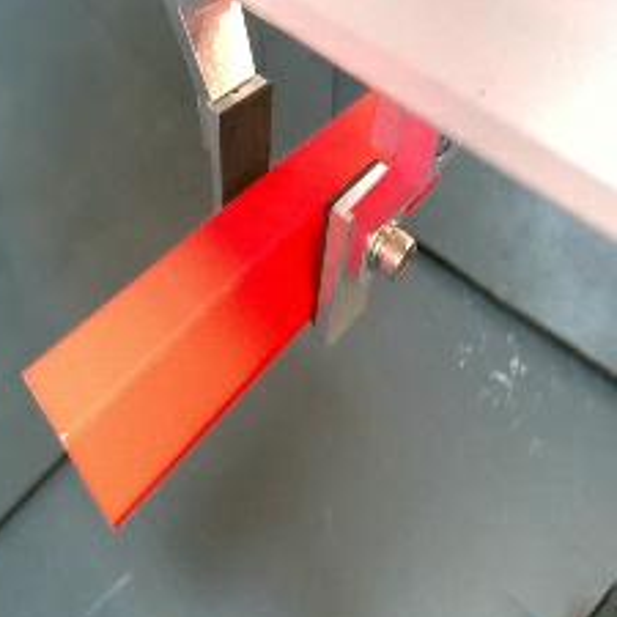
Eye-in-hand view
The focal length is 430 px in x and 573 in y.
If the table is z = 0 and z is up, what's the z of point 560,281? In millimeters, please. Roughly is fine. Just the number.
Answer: 26
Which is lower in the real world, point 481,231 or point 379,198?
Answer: point 481,231
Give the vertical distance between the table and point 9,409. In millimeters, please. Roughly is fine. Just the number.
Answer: 34
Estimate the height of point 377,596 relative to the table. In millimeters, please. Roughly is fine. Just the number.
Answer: 0
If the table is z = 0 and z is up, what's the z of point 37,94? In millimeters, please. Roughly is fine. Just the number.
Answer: 112
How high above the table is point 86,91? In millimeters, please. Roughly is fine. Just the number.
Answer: 105
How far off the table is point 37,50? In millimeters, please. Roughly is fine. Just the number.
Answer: 124
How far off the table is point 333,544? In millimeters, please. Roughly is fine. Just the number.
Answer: 0
